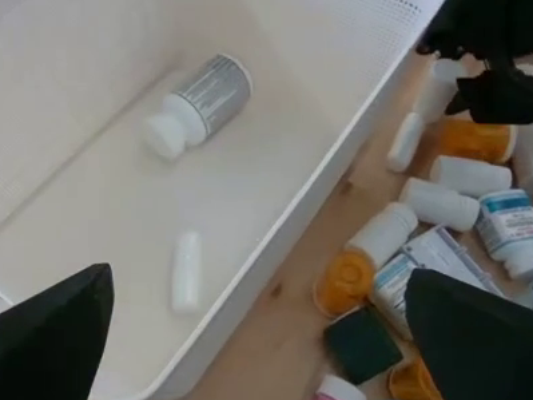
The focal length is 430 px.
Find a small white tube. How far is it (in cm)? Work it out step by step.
Location: (187, 270)
Endpoints: (186, 233), (186, 313)
Size in the image = 313 - 233 = 80 px
Real size ~ 8.0 cm
Distance from the camera = focal length * real size / size in the image = 430 * 8.0 / 80 = 43.0 cm
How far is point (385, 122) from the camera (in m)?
0.53
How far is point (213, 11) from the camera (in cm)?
46.6
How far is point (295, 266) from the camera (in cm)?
44.1
